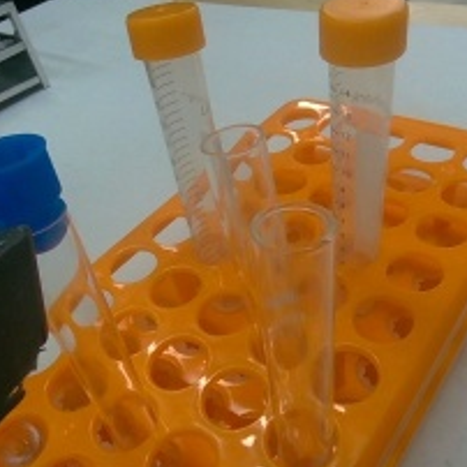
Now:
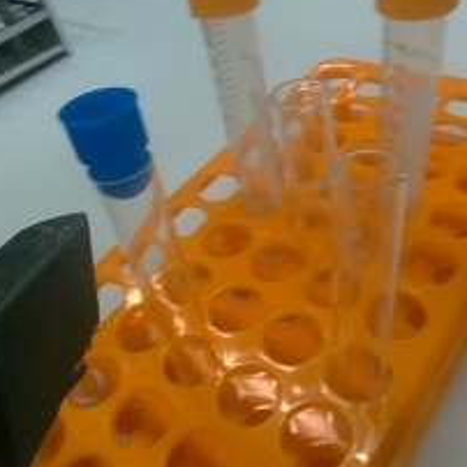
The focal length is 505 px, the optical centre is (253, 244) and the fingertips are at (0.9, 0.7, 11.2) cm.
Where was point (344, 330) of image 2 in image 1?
[285, 393]
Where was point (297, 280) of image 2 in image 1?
[245, 334]
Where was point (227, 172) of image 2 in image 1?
[183, 214]
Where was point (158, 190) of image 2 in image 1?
[78, 242]
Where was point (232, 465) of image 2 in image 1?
out of view
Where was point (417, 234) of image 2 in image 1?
[374, 286]
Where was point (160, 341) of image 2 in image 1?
[92, 400]
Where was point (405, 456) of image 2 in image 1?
out of view
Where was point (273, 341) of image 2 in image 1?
[216, 400]
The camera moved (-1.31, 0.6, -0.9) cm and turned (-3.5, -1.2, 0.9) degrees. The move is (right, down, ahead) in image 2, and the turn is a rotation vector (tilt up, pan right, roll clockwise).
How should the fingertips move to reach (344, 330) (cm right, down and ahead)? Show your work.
Match in image 1: (285, 393)
Lens distortion: small
With the camera's turn undone = (285, 393) rotated by (3.5, 1.2, -0.9) degrees = (297, 360)
Parallax in x = 297 − 344 = -47 px
Pixels from centre = 297 − 253 = 44 px
Depth = (focal length × move right − pixels from centre × move ahead) / parallax = (505 × (-1.31) − 44 × (-0.9)) / (-47) = (-661.55 − (-39.6)) / (-47) = -621.95 / (-47) = 13.2 cm
Right of the camera = (x − centre x) × depth / focal length = (344 − 253) × 13.2 / 505 = 2.4 cm
Down from the camera = (y − centre y) × depth / focal length = (330 − 244) × 13.2 / 505 = 2.2 cm
Offset = (right, down, depth) − fingertips = (2.4, 2.2, 13.2) − (0.9, 0.7, 11.2) = (1.5, 1.5, 2.0) cm
Between the fingers? no
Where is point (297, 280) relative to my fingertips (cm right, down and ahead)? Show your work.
Match in image 1: (245, 334)
Lens distortion: small
With the camera's turn undone = (245, 334) rotated by (3.5, 1.2, -0.9) degrees = (257, 302)
Parallax in x = 257 − 297 = -40 px
Pixels from centre = 257 − 253 = 4 px
Depth = (focal length × move right − pixels from centre × move ahead) / parallax = (505 × (-1.31) − 4 × (-0.9)) / (-40) = (-661.55 − (-3.6)) / (-40) = -657.95 / (-40) = 16.4 cm
Right of the camera = (x − centre x) × depth / focal length = (297 − 253) × 16.4 / 505 = 1.4 cm
Down from the camera = (y − centre y) × depth / focal length = (280 − 244) × 16.4 / 505 = 1.2 cm
Offset = (right, down, depth) − fingertips = (1.4, 1.2, 16.4) − (0.9, 0.7, 11.2) = (0.5, 0.5, 5.2) cm
Between the fingers? no
